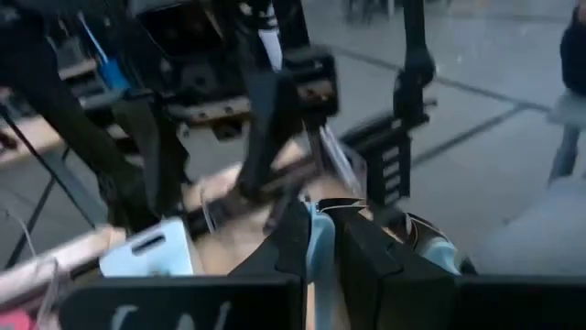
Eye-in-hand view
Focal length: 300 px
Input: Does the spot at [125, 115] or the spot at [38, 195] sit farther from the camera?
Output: The spot at [38, 195]
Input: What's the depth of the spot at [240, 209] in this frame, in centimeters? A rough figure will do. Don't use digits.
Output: Sixty centimetres
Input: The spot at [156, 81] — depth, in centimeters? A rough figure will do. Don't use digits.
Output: Twenty-one centimetres
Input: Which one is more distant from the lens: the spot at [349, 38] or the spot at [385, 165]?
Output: The spot at [349, 38]
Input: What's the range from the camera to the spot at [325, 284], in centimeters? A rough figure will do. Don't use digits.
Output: Nine centimetres
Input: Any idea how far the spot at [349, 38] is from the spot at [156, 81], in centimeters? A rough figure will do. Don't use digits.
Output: Four hundred sixty centimetres
